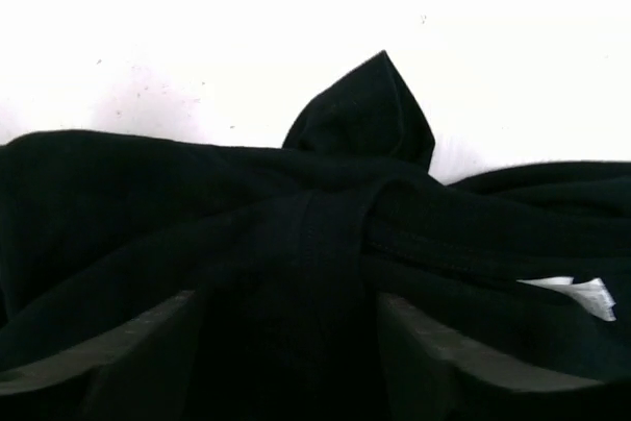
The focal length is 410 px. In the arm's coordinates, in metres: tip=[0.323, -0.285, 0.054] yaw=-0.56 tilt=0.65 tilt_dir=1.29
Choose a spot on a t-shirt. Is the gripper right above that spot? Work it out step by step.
T-shirt: at (319, 240)
Spot straight below the gripper: (284, 300)
Error right in the image ≈ 0.012 m
Error up in the image ≈ 0.022 m
Image right, in the arm's axes = (cos(yaw), sin(yaw)) = (cos(-0.56), sin(-0.56)) = (0.847, -0.531)
Image up, in the arm's axes = (-sin(yaw), cos(yaw)) = (0.531, 0.847)
Move = error right * image right + error up * image up = 0.012 * (0.847, -0.531) + 0.022 * (0.531, 0.847) = (0.022, 0.012) m
Goal = tip + move = (0.323, -0.285) + (0.022, 0.012) = (0.345, -0.273) m
Length of the move = sqrt(0.022^2 + 0.012^2) = 0.025 m
Lined up (within 0.02 m)? 0.025 >= 0.02, so no
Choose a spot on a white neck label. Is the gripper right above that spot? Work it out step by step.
White neck label: at (579, 294)
Spot straight below the gripper: (284, 300)
Error right in the image ≈ 0.102 m
Error up in the image ≈ 0.004 m
Image right, in the arm's axes = (cos(yaw), sin(yaw)) = (cos(-0.56), sin(-0.56)) = (0.847, -0.531)
Image up, in the arm's axes = (-sin(yaw), cos(yaw)) = (0.531, 0.847)
Move = error right * image right + error up * image up = 0.102 * (0.847, -0.531) + 0.004 * (0.531, 0.847) = (0.089, -0.051) m
Goal = tip + move = (0.323, -0.285) + (0.089, -0.051) = (0.412, -0.336) m
Length of the move = sqrt(0.089^2 + (-0.051)^2) = 0.103 m
Lined up (within 0.02 m)? 0.103 >= 0.02, so no
